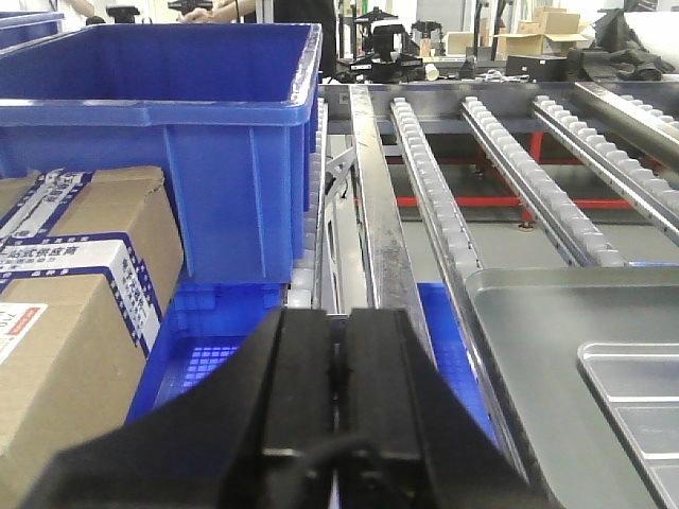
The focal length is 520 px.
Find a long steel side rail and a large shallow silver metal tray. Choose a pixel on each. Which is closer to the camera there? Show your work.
Long steel side rail: at (578, 241), depth: about 58.5 cm
Large shallow silver metal tray: at (538, 313), depth: about 45.7 cm
Compare the depths: 45.7 < 58.5
Answer: large shallow silver metal tray
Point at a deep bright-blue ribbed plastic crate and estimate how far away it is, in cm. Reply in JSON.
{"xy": [234, 76], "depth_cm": 79.0}
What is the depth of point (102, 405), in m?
0.303
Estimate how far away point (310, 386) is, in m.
0.091
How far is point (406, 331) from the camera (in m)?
0.106
